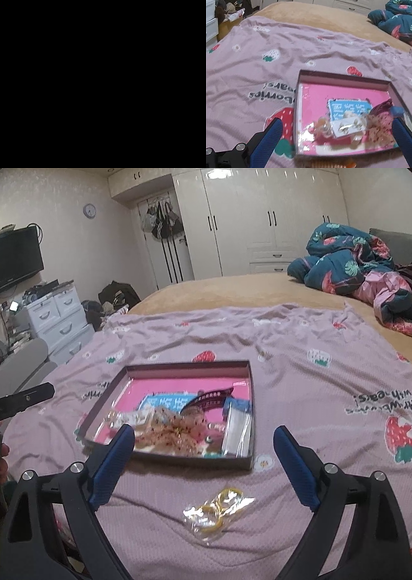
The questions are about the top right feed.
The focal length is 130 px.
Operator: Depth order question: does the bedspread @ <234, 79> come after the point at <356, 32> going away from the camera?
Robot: Nope.
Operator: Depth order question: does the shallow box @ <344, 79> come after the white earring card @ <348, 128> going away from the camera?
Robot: Yep.
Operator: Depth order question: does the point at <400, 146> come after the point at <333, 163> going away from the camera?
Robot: Nope.
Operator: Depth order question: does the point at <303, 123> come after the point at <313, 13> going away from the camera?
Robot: Nope.
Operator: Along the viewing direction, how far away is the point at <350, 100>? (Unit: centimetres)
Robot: 34.5
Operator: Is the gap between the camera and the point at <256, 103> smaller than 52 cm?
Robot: Yep.
